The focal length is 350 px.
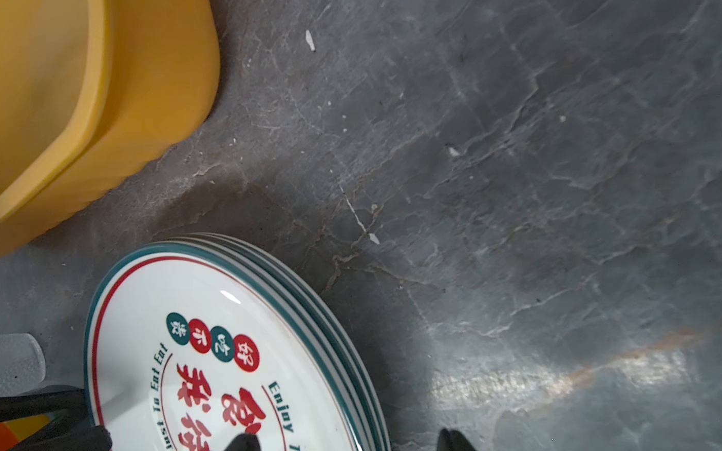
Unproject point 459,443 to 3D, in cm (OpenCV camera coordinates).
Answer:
(2.4, 5.1, 8.3)

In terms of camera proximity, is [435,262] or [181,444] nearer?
[435,262]

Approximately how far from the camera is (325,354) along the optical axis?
131mm

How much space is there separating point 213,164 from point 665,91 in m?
0.20

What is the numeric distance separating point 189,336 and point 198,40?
0.445 ft

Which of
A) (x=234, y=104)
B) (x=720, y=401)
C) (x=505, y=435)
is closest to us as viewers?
(x=720, y=401)

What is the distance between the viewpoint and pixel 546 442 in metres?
0.14

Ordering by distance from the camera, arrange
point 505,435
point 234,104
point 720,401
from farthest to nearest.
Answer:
1. point 234,104
2. point 505,435
3. point 720,401

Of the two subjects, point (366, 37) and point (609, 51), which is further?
point (366, 37)

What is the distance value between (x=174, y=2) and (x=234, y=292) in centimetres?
11.8

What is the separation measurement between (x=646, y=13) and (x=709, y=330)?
3.79 inches

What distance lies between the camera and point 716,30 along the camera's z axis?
4.30 inches

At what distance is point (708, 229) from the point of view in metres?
0.11

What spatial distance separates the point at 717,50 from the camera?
0.11 m

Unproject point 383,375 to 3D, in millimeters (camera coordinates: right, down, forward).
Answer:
(11, 69, 165)

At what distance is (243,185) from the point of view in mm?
188

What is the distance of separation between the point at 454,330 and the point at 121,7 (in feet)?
0.56

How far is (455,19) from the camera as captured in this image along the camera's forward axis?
0.14 m

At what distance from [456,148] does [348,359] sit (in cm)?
9.1

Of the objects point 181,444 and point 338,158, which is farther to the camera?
point 181,444

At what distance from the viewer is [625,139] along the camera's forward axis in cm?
12.0

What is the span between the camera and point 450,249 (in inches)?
5.74

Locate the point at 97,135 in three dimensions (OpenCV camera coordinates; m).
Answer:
(-0.106, -0.033, 0.137)
